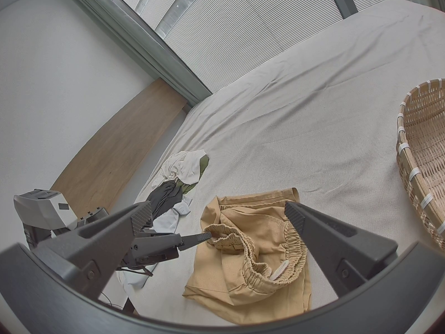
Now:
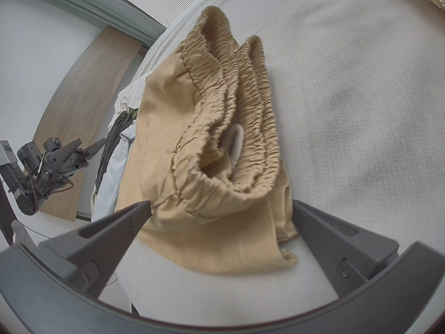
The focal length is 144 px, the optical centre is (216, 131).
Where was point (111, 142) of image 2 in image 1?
[158, 205]
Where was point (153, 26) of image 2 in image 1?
[199, 88]
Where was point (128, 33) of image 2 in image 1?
[176, 89]
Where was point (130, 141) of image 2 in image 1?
[180, 216]
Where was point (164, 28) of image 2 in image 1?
[209, 93]
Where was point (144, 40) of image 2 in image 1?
[189, 98]
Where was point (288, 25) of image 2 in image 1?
[334, 197]
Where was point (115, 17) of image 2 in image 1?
[168, 72]
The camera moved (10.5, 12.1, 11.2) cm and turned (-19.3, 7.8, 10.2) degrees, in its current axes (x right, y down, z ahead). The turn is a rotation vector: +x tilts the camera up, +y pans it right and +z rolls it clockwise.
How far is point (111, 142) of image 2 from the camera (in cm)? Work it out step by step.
Match in image 1: (158, 205)
Lens distortion: too large to triangulate
Estimated depth ~ 44.0 cm
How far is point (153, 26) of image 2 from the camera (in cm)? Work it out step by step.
Match in image 1: (199, 88)
Lens distortion: too large to triangulate
Estimated depth ~ 102.1 cm
